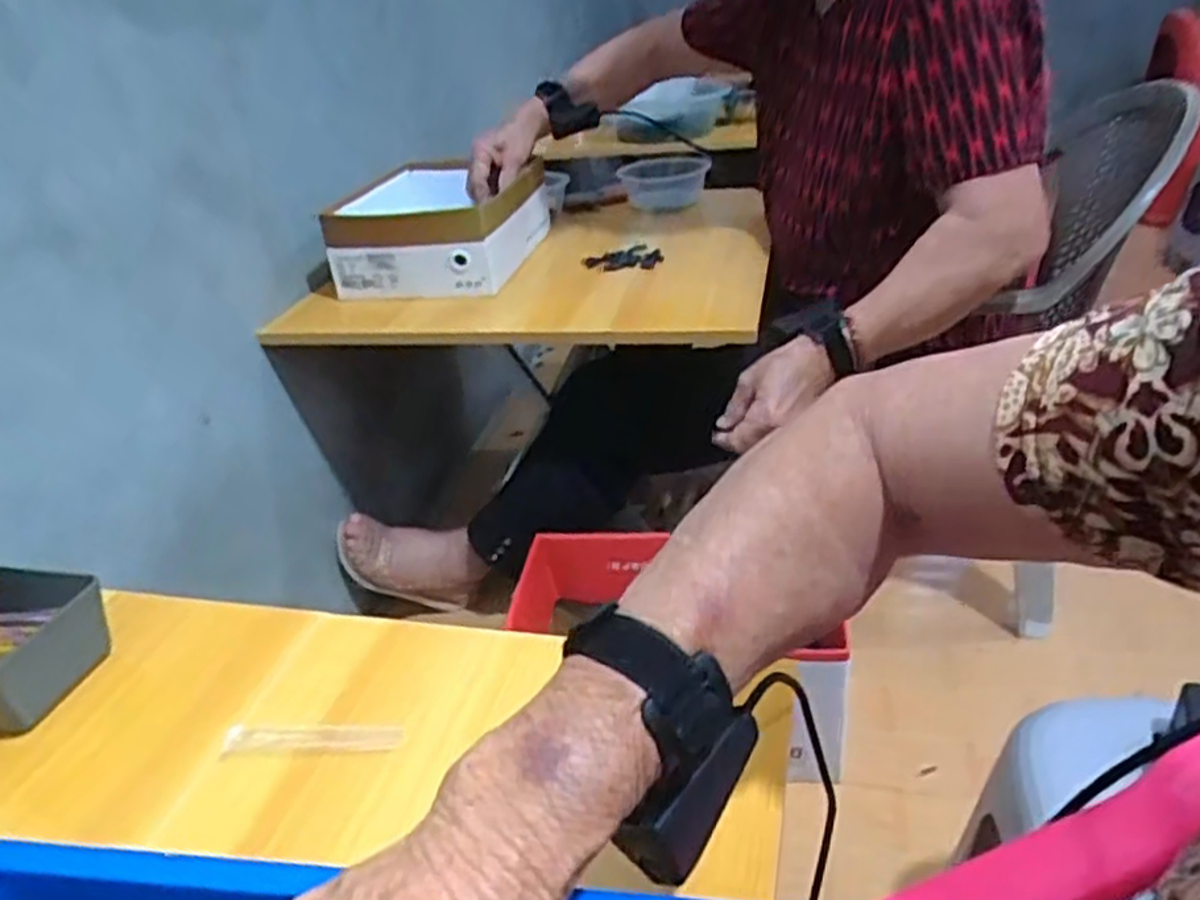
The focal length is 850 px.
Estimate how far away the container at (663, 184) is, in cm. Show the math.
Edge pixels: (616, 174), (710, 168)
True span ≈ 15.3 cm
Span in the image = √((710 - 616)² + (174 - 168)²) = 94 px
Distance from the camera = focal length · true span / span in the image = 850 · 15.3 / 94 = 138.4 cm
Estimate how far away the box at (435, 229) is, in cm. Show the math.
Edge pixels: (320, 230), (551, 224)
True span ≈ 32.7 cm
Span in the image = √((551 - 320)² + (230 - 224)²) = 231 px
Distance from the camera = focal length · true span / span in the image = 850 · 32.7 / 231 = 120.3 cm
